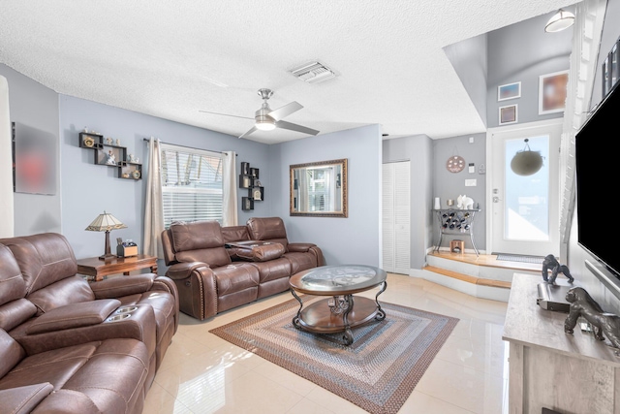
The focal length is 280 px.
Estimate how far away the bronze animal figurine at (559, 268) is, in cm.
211.5
